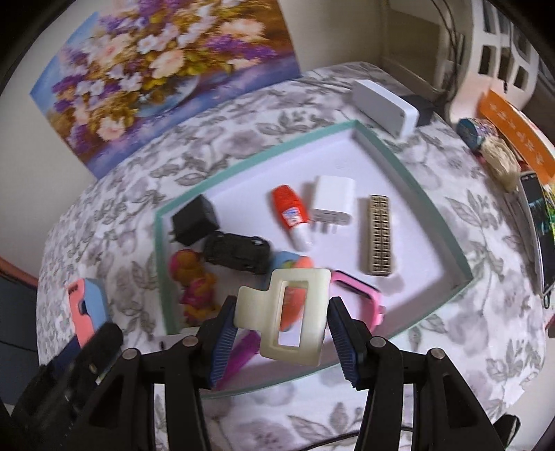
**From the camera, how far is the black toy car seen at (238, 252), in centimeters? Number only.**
19.7

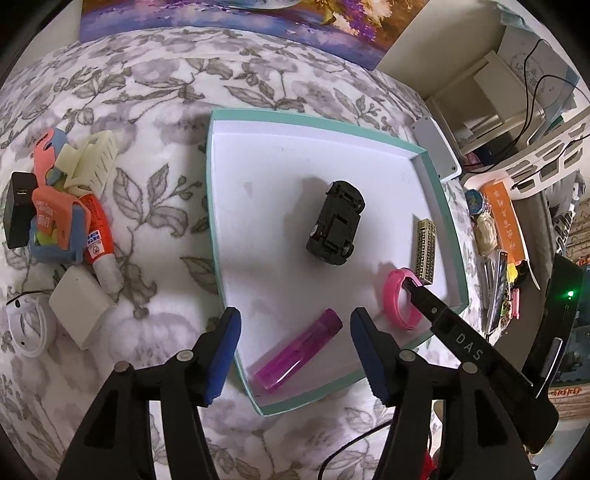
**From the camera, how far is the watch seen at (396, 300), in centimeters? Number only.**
19.5

